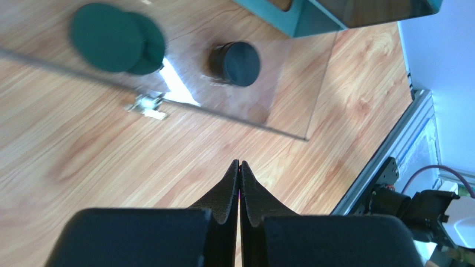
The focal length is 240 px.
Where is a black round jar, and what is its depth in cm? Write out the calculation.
Position in the image: (237, 63)
Opposite edges: (206, 59), (261, 66)
Size in the image = sqrt((261 - 206)**2 + (66 - 59)**2) = 55 px
Real size ~ 6.0 cm
Depth = focal length * real size / size in the image = 240 * 6.0 / 55 = 26.2 cm
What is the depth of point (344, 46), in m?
0.38
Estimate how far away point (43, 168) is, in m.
0.20
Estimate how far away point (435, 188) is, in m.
0.71
